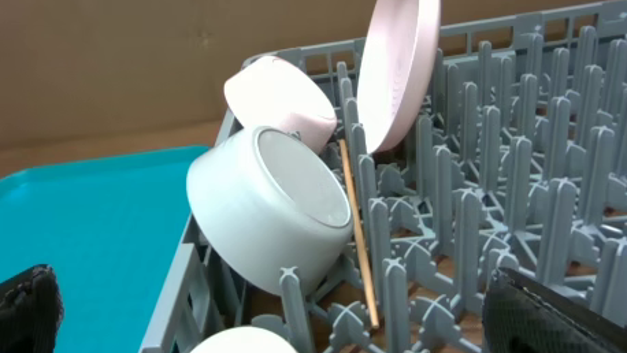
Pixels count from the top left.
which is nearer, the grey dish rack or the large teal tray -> Looks like the grey dish rack.
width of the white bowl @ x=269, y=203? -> Probably around 102 millimeters.
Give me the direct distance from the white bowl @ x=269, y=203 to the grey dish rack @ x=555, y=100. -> 263 millimeters
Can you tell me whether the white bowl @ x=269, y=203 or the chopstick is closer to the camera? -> Should be the white bowl.
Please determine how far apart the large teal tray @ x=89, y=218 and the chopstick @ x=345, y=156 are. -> The distance is about 279 millimeters.
